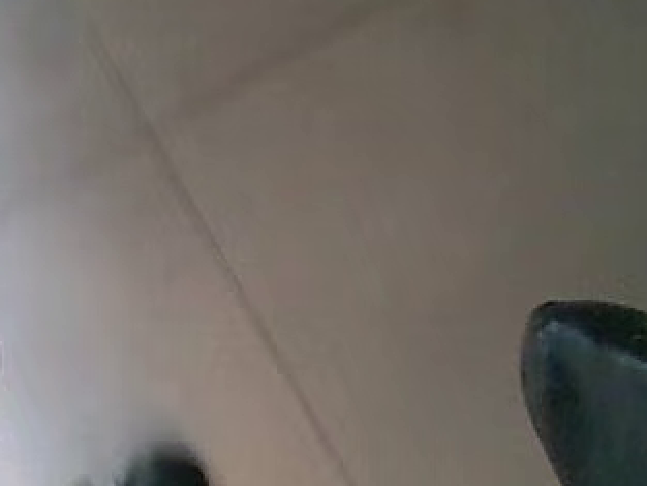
**Along the viewing direction, how far away is the spot at (191, 383)? (Unit: millimeters) Return JSON.**
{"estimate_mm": 635}

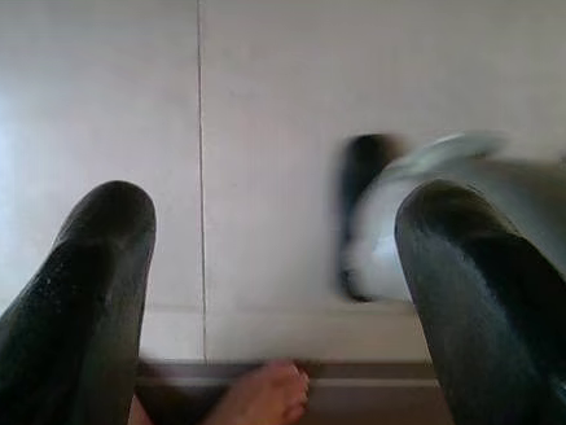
**Along the viewing direction, how far away is the spot at (42, 88)? (Unit: millimeters) Return JSON.**
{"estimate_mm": 641}

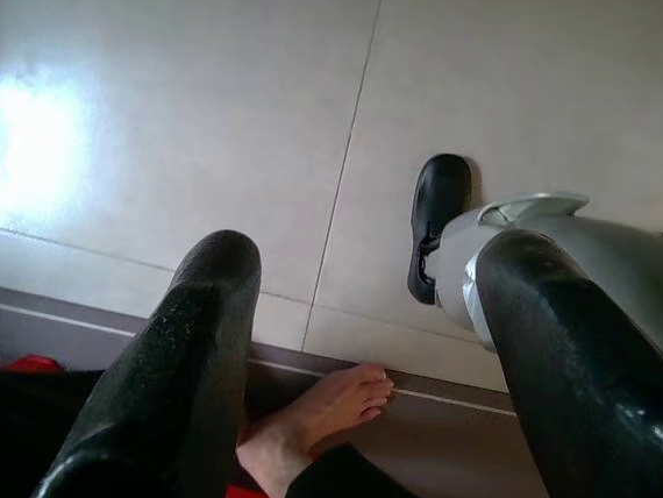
**Along the viewing direction, how far away is the spot at (508, 179)? (Unit: millimeters) Return JSON.**
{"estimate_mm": 625}

